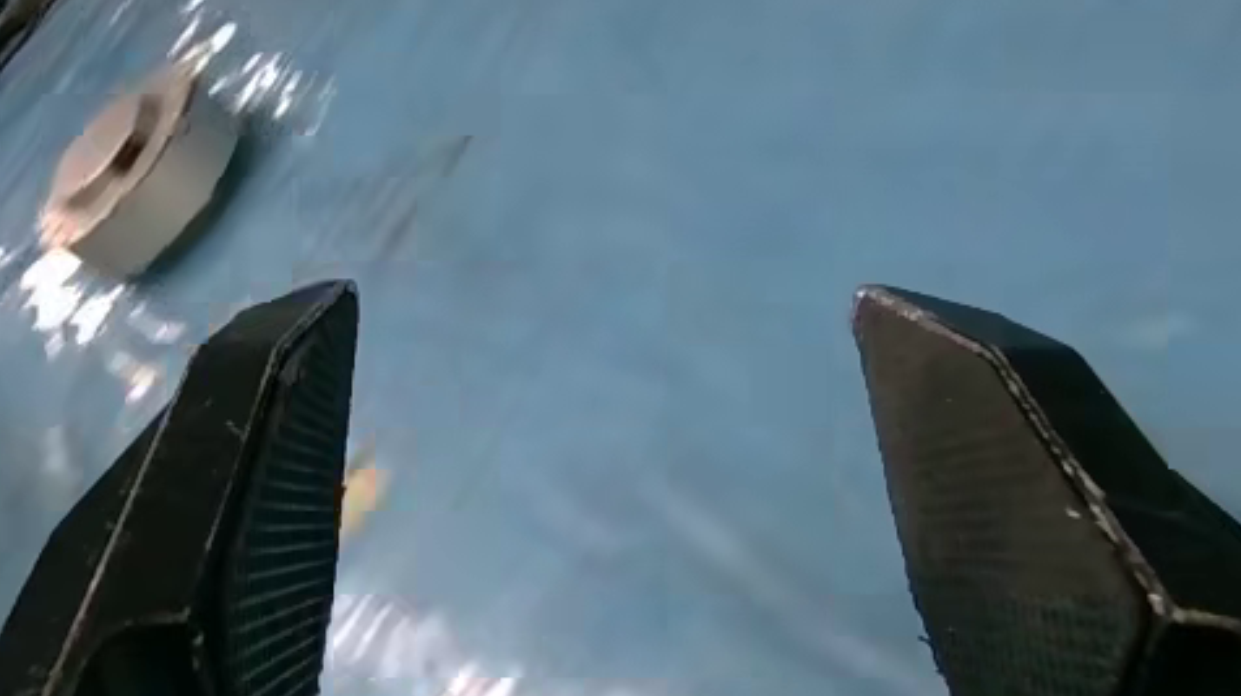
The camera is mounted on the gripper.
need width of the housing seen at (x=147, y=175)
In cm, please. Reply in plain English.
=> The true width of the housing seen at (x=147, y=175) is 8.1 cm.
